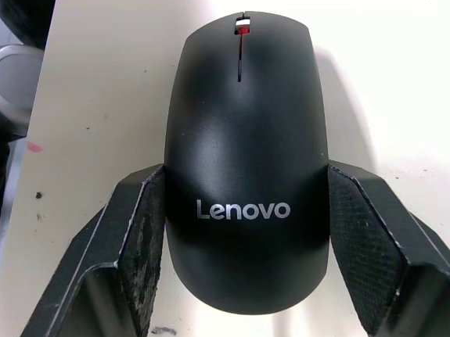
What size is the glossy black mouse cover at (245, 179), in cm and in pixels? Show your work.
Physical size ~ 10.0 cm
Endpoints: (242, 13), (249, 313)
Size in the image = sqrt((249 - 242)**2 + (313 - 13)**2) = 300 px
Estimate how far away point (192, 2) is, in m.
0.153
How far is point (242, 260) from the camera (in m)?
0.081
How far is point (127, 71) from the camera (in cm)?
14.7
